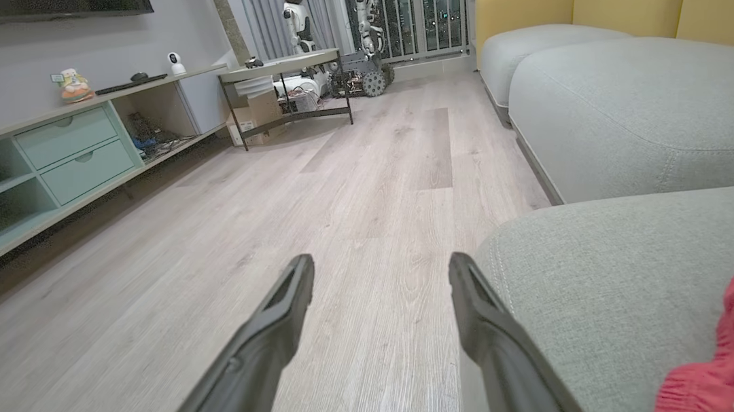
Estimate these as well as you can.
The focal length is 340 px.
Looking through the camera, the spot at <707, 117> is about 50.6 centimetres away.
